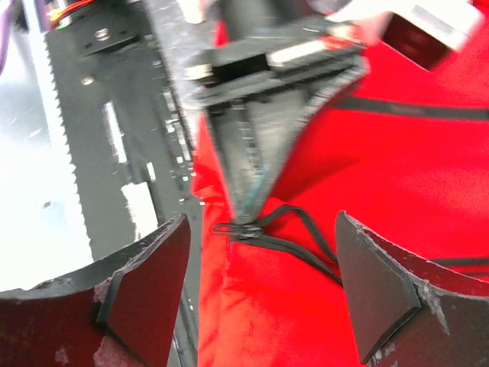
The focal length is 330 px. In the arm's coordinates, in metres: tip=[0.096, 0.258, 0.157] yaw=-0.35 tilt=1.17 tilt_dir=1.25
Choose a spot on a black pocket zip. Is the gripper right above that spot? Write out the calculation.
Black pocket zip: at (365, 105)
Where the gripper would land: (269, 239)
Error right in the picture ~ 0.087 m
Error up in the picture ~ 0.134 m
Picture right, in the arm's axes = (cos(yaw), sin(yaw)) = (cos(-0.35), sin(-0.35)) = (0.939, -0.343)
Picture up, in the arm's axes = (-sin(yaw), cos(yaw)) = (0.343, 0.939)
Move = error right * picture right + error up * picture up = 0.087 * (0.939, -0.343) + 0.134 * (0.343, 0.939) = (0.128, 0.096) m
Target = tip + move = (0.096, 0.258) + (0.128, 0.096) = (0.224, 0.354) m
Length of the move = sqrt(0.128**2 + 0.096**2) = 0.160 m
Lined up (within 0.02 m)? 0.160 >= 0.02, so no
